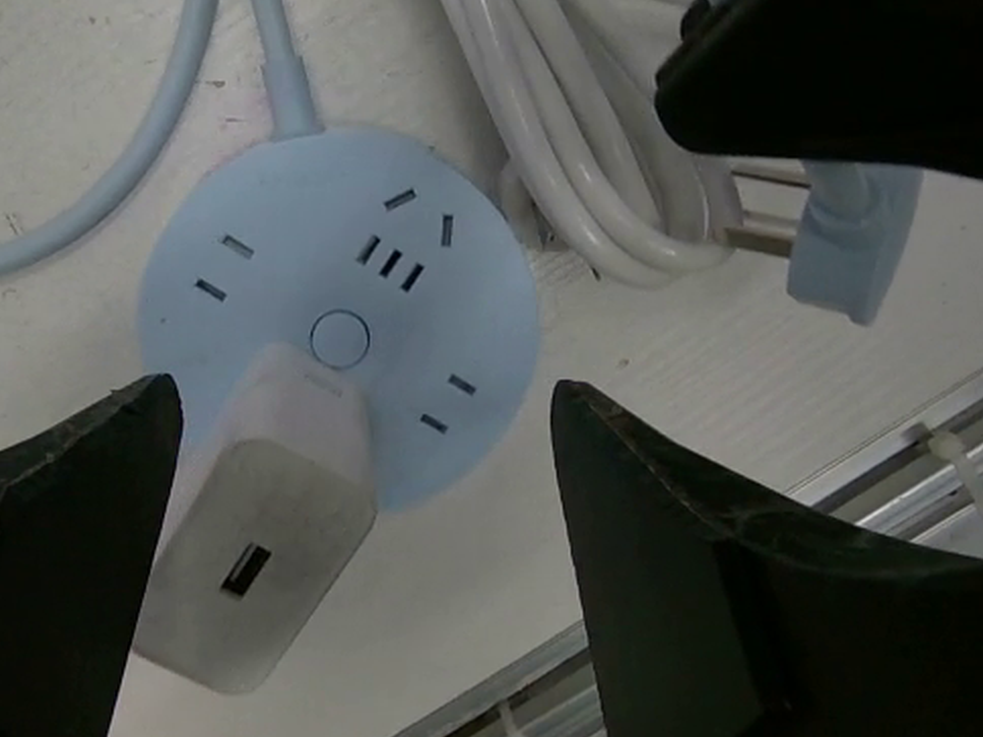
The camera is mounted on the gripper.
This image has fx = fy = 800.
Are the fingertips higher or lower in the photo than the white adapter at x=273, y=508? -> higher
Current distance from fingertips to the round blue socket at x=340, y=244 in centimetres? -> 5.5 cm
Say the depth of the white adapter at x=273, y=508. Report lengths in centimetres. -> 15.0 cm
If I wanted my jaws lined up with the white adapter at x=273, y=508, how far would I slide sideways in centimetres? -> 1.7 cm to the left
